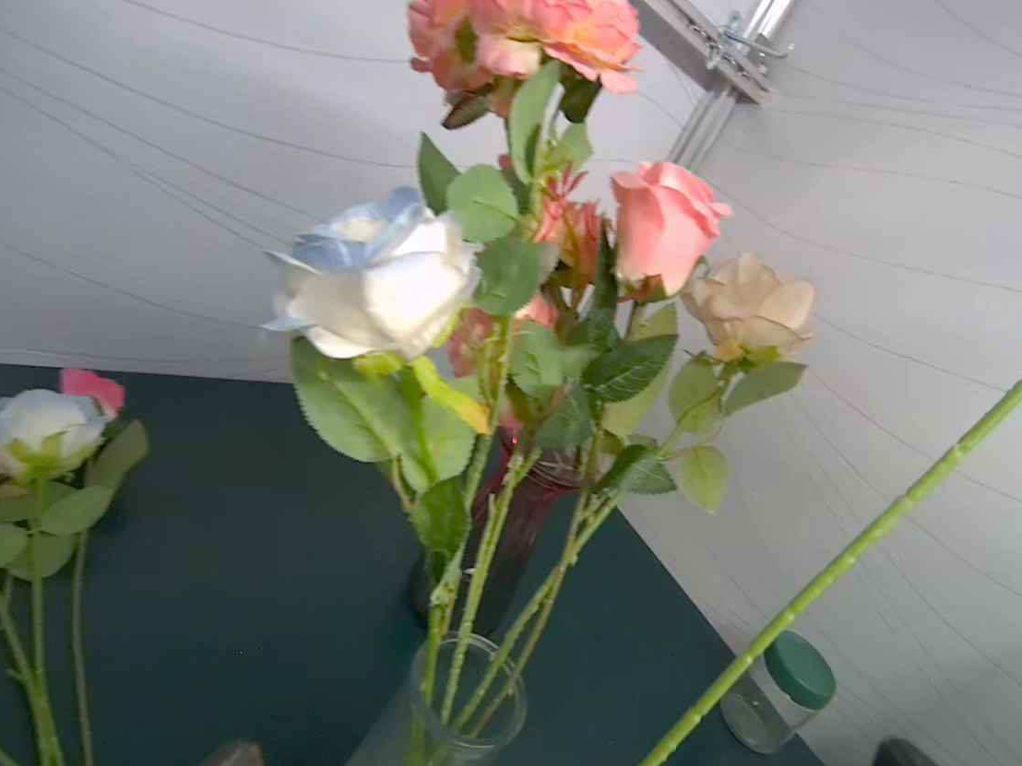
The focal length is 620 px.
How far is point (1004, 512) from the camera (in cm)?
66.8
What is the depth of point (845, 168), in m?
0.795
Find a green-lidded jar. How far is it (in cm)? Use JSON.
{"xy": [785, 689], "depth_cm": 66.3}
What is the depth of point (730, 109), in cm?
89.1
